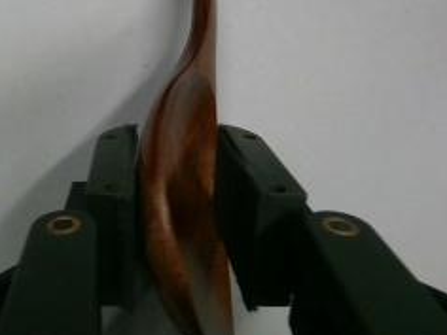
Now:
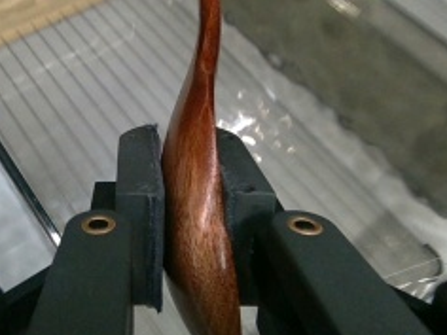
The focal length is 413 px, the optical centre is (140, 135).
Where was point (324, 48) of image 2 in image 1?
out of view
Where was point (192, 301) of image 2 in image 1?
on the gripper
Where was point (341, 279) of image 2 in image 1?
on the gripper
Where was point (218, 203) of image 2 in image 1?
moved
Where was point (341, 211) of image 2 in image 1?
out of view
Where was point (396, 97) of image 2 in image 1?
out of view
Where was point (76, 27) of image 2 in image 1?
out of view
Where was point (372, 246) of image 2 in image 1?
out of view
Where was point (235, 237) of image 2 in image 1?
on the gripper
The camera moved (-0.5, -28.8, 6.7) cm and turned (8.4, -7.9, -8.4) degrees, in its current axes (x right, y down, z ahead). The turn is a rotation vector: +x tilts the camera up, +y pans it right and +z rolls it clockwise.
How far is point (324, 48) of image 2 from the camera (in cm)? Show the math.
In image 1: out of view, so can't triangulate
Depth ≈ 20.1 cm
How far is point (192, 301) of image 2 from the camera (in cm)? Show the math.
In image 1: it moves with the camera, so can't triangulate
Depth ≈ 7.8 cm
